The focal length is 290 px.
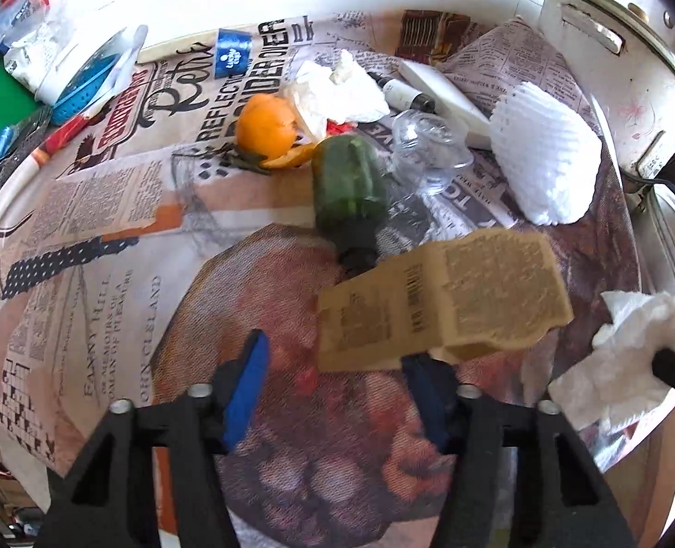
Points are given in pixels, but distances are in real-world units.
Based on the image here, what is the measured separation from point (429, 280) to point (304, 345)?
2.78 inches

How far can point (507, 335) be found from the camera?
0.267ft

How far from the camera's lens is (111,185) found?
0.595 ft

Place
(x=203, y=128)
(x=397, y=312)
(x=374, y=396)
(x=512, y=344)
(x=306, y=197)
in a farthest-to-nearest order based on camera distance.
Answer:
(x=203, y=128)
(x=306, y=197)
(x=374, y=396)
(x=397, y=312)
(x=512, y=344)

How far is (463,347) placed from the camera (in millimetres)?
86

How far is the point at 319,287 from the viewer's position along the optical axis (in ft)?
0.489

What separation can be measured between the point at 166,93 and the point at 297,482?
40.7 cm

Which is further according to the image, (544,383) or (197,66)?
(197,66)

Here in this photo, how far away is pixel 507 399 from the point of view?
12.3 centimetres

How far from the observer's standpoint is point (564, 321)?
0.079 m

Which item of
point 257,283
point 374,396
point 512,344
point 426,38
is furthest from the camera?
point 426,38

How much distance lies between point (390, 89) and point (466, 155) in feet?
0.383

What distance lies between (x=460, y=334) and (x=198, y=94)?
34.0cm

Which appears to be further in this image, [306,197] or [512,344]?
[306,197]

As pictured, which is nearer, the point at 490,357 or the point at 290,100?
the point at 490,357

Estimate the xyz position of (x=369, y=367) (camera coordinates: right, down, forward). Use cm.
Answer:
(1.3, 3.8, 11.1)

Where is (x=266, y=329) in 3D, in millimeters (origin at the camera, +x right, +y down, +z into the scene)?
(-35, 28, 137)

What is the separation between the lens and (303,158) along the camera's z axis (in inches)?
6.85

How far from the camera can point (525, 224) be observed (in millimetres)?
179

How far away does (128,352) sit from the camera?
125mm

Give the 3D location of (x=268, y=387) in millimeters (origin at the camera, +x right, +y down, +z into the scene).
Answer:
(-32, 54, 125)

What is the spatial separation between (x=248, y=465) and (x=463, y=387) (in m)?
0.101
